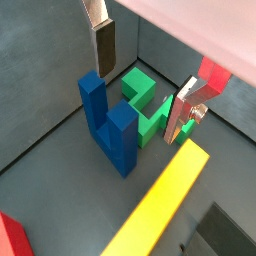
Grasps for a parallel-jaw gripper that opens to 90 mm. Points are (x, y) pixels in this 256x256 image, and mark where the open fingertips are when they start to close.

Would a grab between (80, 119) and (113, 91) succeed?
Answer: Yes

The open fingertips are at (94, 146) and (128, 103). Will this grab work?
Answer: Yes

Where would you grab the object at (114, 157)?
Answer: [[84, 127], [120, 95]]

